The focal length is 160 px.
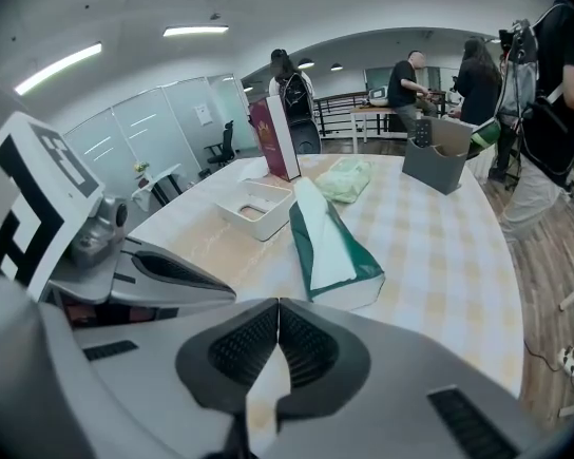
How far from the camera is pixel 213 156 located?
11.039 feet

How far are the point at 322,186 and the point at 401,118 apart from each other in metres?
2.13

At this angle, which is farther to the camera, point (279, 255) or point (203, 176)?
point (203, 176)

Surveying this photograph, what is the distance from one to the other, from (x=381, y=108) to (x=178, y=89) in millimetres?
3801

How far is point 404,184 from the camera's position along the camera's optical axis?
0.37 metres

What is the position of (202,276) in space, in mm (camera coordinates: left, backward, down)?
(74, -128, 42)

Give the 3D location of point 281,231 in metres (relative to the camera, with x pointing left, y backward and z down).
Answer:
(0.013, -0.348, 0.005)

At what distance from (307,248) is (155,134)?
377.5cm

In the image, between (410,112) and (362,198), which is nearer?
(362,198)

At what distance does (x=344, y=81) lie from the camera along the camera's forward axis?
9.991 ft

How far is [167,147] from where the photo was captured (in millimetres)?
2510

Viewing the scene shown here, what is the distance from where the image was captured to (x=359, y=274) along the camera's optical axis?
0.490 feet

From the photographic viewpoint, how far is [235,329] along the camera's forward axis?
6.7cm

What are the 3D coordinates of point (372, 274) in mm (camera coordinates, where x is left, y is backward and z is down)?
(-88, -150, 47)

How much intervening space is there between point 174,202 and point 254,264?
27.13 inches

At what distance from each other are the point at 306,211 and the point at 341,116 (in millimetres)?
4054

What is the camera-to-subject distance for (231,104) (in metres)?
3.36

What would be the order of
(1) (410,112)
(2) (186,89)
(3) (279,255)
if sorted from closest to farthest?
(3) (279,255), (1) (410,112), (2) (186,89)

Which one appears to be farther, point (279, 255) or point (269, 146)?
point (269, 146)

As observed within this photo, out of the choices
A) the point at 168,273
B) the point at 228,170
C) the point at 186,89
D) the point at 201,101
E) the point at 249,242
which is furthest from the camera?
the point at 201,101

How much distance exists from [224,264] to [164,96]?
3968mm

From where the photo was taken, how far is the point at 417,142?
1.119 ft

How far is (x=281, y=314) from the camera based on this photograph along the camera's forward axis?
9.8cm
